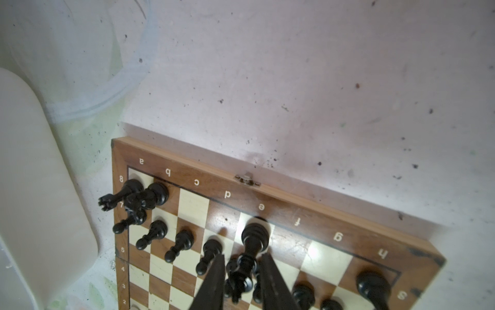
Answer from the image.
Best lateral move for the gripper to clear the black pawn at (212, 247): right.
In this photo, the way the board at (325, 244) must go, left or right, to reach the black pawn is left.
